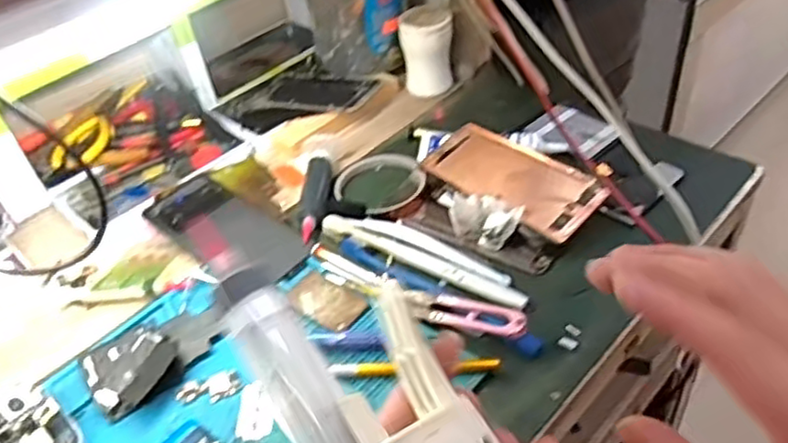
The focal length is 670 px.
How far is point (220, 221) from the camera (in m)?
0.581
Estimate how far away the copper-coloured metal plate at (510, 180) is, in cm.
58.1
